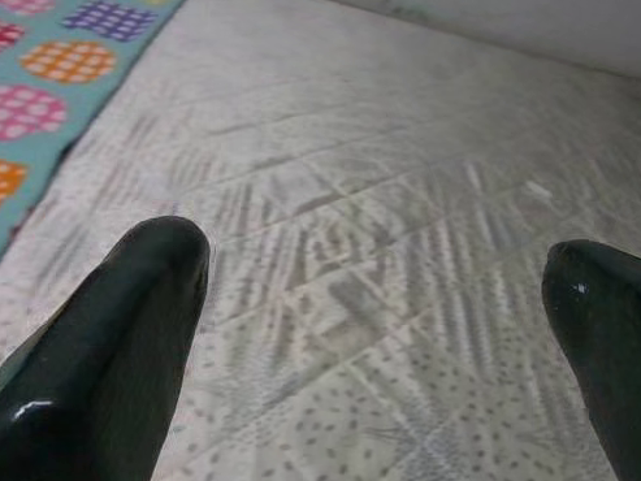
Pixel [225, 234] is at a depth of 22.7 inches.
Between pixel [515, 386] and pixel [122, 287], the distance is 19.7 inches.
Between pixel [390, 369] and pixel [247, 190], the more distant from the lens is pixel [247, 190].
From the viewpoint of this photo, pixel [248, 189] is 25.3 inches away.
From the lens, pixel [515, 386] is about 20.0 inches away.
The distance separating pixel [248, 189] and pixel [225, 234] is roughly 3.4 inches.
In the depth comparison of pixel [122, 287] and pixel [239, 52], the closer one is pixel [122, 287].
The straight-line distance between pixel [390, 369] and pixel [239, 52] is 25.0 inches.
